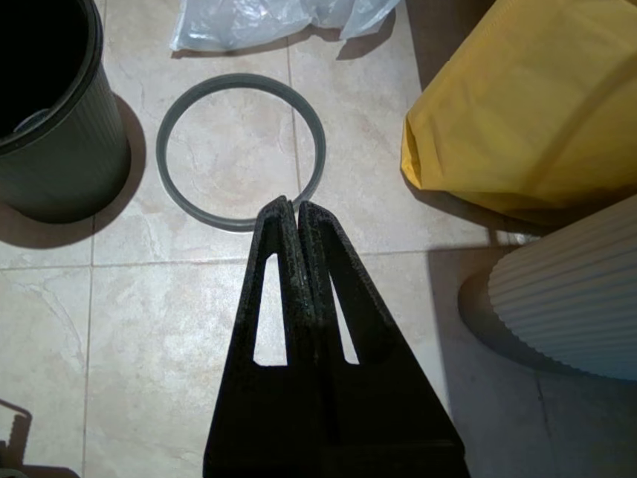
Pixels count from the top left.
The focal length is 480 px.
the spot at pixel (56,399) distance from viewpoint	23.2 in
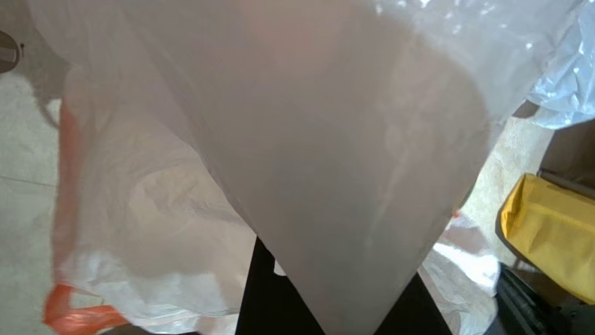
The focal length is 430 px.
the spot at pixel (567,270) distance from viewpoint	33.5 in
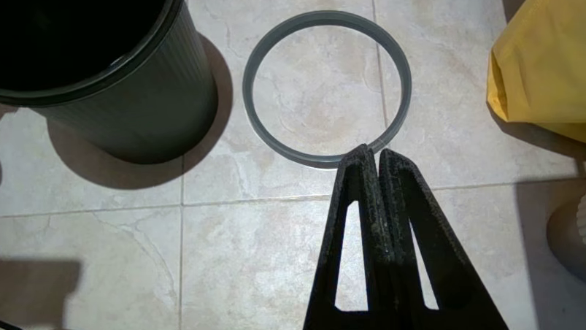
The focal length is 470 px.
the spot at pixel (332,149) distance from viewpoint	27.6 in
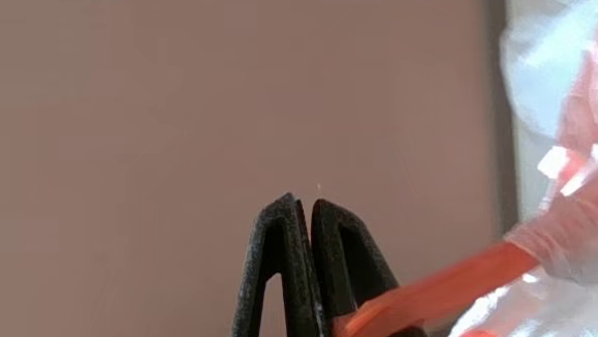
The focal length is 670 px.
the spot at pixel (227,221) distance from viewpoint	28.0 in
